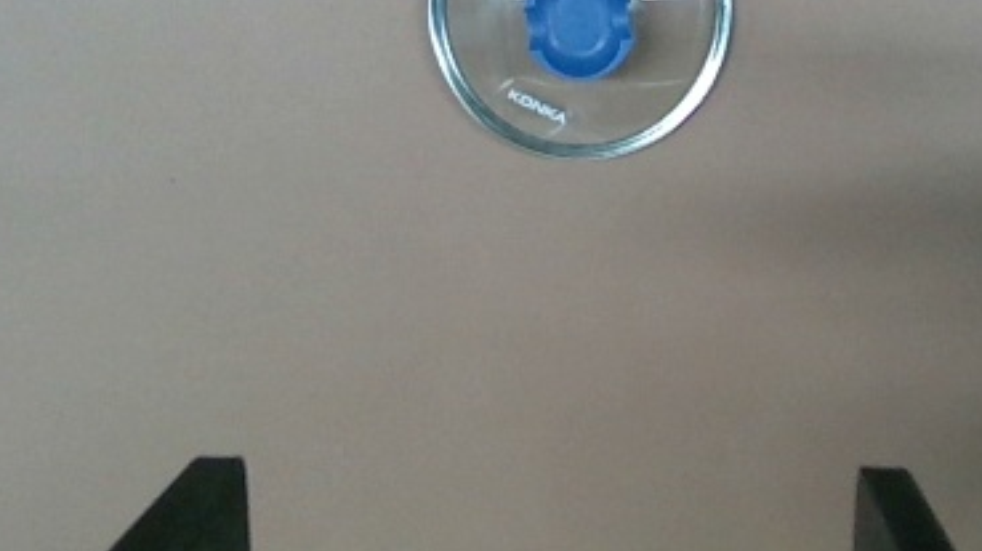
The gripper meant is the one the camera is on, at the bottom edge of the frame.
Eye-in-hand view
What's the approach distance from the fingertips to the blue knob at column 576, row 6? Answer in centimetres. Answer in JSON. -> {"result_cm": 39.0}
